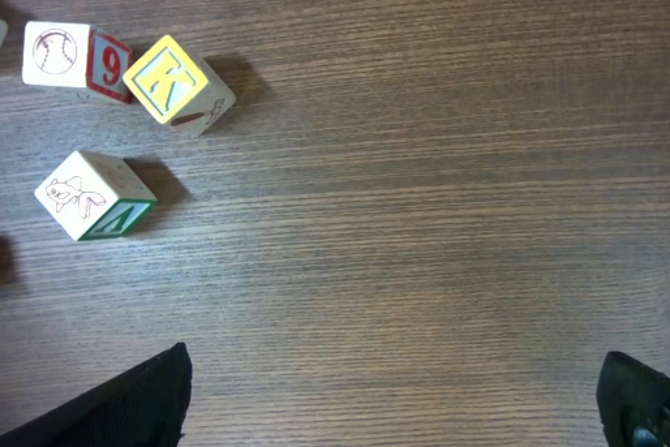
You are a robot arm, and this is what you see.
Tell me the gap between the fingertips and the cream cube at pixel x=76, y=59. about 20.3cm
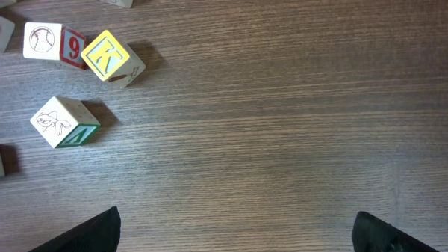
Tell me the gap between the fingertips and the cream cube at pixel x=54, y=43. about 20.3cm
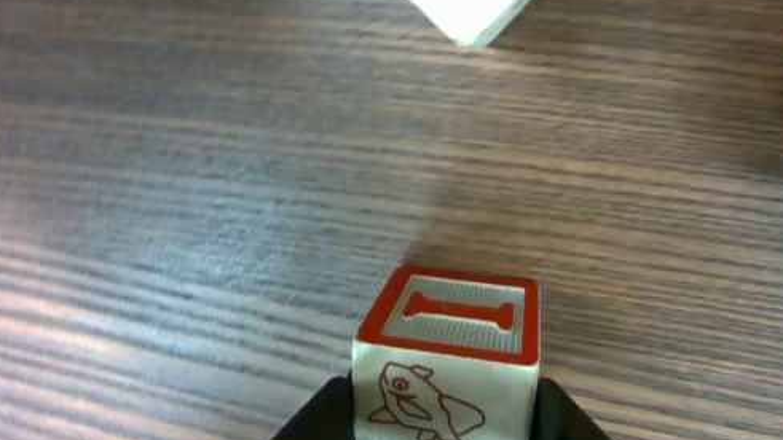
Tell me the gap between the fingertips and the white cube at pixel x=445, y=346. about 1.6cm
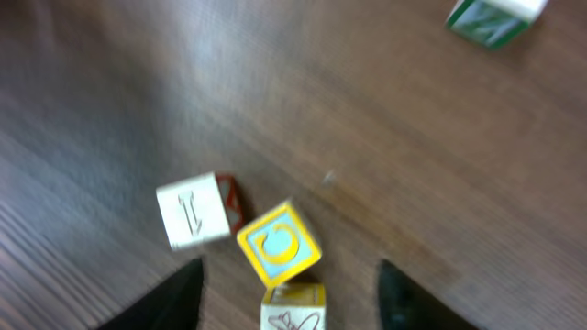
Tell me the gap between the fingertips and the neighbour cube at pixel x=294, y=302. about 5.1cm
